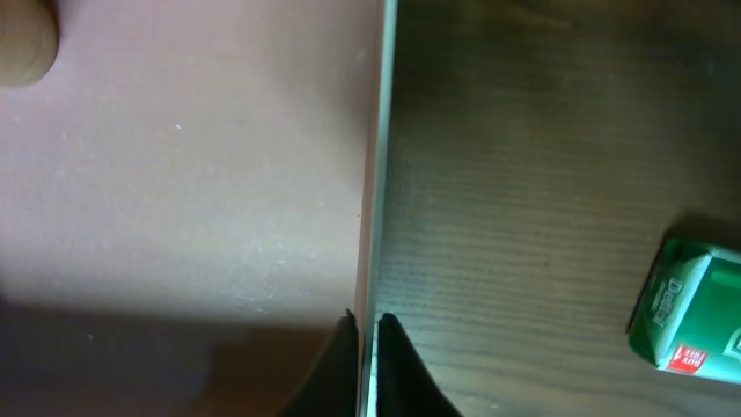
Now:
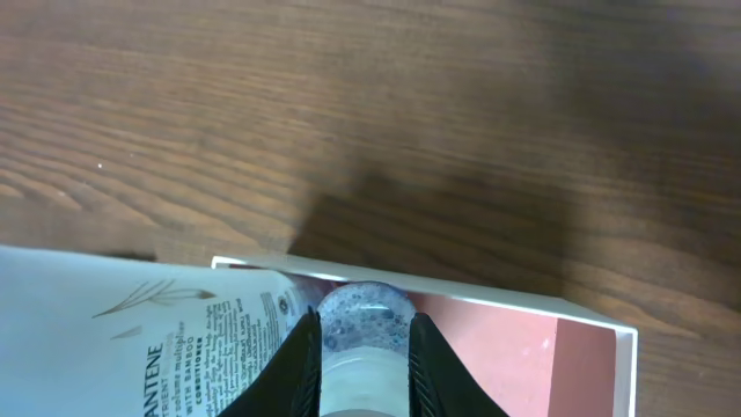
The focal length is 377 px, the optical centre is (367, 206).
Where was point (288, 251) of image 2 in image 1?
out of view
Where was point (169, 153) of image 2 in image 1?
out of view
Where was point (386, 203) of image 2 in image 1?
out of view
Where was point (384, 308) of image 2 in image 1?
moved
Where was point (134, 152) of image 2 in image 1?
out of view
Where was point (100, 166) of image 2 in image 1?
out of view
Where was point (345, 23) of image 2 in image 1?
out of view
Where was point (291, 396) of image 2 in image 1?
on the gripper
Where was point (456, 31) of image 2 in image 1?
out of view
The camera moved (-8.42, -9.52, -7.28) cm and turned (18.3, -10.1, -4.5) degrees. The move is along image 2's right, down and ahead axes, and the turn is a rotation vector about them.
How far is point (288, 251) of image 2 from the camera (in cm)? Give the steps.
Same point in image 1: out of view, so can't triangulate
Depth by eye: about 27.5 cm
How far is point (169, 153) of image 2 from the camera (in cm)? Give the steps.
Same point in image 1: out of view, so can't triangulate
Depth by eye: about 30.2 cm
